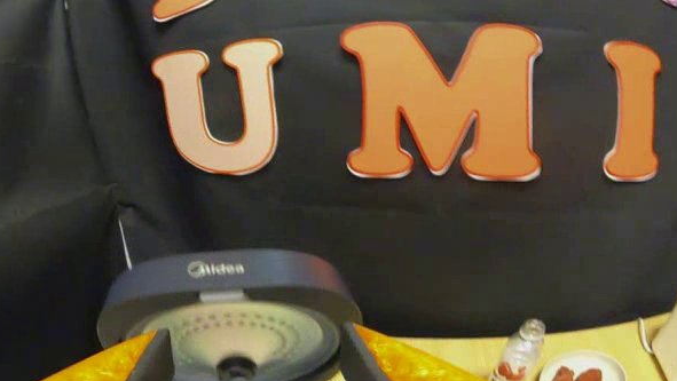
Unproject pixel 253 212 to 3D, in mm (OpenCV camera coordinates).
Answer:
(-180, 54, 768)

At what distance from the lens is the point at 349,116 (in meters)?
0.65

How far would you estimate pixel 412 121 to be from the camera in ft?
2.03

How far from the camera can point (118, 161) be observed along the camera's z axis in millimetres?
841

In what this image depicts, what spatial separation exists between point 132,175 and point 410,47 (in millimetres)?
770

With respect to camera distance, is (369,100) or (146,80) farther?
(146,80)

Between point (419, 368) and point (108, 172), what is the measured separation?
0.99 metres

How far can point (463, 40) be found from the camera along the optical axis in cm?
55.6

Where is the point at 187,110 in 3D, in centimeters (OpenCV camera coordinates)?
(-32.9, -20.4, 74.1)

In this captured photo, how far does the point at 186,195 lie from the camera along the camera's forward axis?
85.0 cm

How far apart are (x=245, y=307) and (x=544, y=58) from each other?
622 millimetres

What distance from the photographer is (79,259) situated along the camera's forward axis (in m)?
0.72

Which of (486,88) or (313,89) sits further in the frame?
(313,89)

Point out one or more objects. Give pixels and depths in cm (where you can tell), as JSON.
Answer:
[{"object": "plate", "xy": [612, 374]}, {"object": "bottle", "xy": [519, 351], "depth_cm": 44.4}, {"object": "bench", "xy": [467, 357], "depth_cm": 63.4}]

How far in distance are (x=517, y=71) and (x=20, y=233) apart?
40.23 inches

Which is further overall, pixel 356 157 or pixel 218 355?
pixel 356 157

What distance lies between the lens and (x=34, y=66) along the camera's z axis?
1.953 feet

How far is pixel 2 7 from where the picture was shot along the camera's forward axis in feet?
1.55
